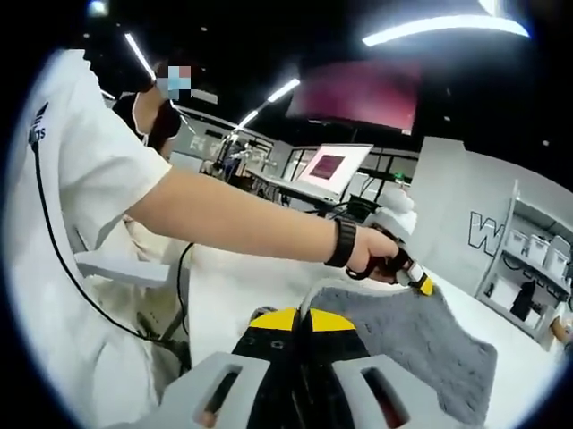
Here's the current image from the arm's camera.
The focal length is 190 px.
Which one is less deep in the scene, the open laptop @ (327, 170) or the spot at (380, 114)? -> The spot at (380, 114).
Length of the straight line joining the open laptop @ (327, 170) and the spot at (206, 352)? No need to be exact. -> 71 cm.
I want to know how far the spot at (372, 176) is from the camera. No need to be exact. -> 380 cm.
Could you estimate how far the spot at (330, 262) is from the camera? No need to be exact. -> 24 cm.
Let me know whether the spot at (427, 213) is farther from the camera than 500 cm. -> No.
